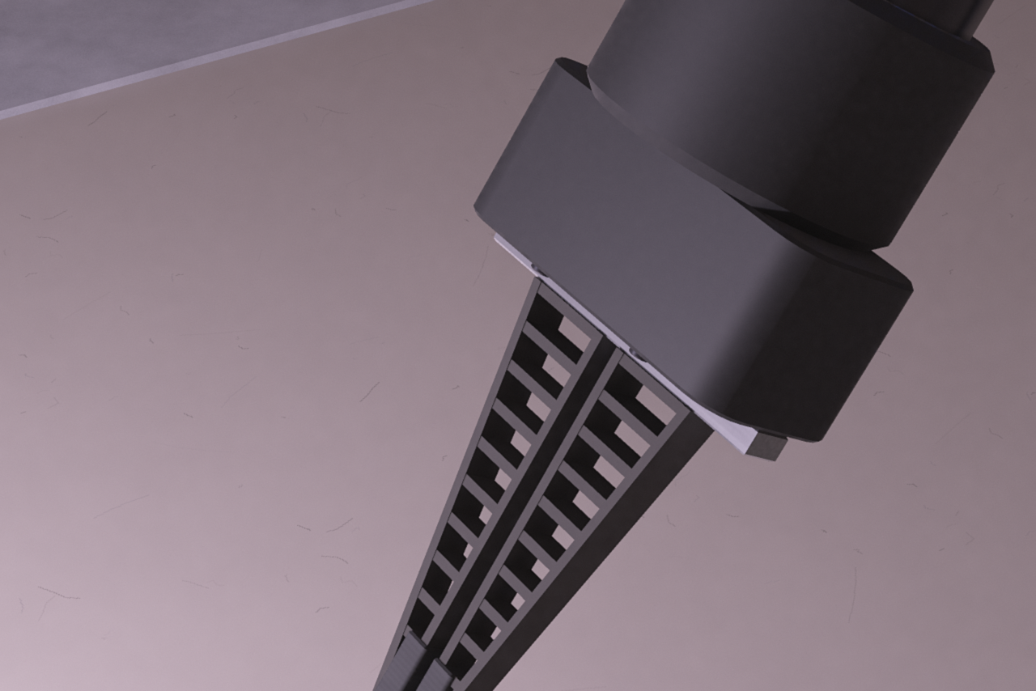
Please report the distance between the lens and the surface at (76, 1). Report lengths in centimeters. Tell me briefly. Approximately 153.9 centimeters.
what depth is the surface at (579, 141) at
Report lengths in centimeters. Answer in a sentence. The depth is 52.7 centimeters.
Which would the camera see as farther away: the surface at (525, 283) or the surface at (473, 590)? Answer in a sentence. The surface at (525, 283) is the farther one.
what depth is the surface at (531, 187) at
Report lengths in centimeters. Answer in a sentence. The camera is 53.4 centimeters from the surface at (531, 187).
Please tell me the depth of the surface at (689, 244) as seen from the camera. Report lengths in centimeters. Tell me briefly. Depth: 50.2 centimeters.
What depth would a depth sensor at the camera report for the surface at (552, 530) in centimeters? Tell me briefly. About 54.6 centimeters.
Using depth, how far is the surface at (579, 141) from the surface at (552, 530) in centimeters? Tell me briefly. Around 8.2 centimeters.
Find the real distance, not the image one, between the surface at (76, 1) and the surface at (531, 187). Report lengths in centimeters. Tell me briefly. Around 105.3 centimeters.
